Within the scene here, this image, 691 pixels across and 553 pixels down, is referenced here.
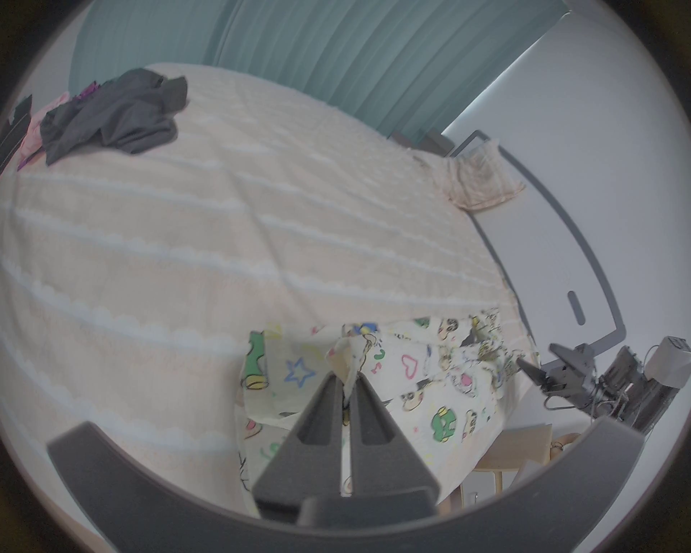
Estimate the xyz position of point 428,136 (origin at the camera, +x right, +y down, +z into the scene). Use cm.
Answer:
(68.5, -114.5, 122.7)

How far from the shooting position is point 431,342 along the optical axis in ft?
0.829

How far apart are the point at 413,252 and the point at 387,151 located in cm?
63.9

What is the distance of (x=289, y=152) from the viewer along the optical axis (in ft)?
1.031

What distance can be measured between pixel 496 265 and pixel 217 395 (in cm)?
111.6

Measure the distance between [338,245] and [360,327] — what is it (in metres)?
0.117

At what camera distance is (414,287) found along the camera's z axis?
30.3 cm

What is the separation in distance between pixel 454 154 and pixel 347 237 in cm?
142.7

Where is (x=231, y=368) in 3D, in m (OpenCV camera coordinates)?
(-0.090, 0.073, 0.126)

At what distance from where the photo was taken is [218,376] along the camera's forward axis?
117mm

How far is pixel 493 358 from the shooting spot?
0.279m

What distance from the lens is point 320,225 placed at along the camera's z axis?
25.6cm

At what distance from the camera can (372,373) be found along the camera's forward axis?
0.517 ft

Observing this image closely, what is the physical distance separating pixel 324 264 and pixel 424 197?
57.0cm

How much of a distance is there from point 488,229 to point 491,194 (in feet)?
0.638

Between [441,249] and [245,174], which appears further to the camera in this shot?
[441,249]

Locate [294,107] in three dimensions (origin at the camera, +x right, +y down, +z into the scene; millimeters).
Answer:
(-176, -597, 503)

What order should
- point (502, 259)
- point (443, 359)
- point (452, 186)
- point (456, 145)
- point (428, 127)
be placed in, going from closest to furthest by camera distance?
1. point (443, 359)
2. point (502, 259)
3. point (452, 186)
4. point (456, 145)
5. point (428, 127)

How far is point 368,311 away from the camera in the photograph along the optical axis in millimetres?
226

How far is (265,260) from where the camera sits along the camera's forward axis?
0.184 metres

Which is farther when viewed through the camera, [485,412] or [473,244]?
[473,244]

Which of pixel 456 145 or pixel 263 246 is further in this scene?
pixel 456 145

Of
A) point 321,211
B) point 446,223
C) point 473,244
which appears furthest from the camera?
point 473,244
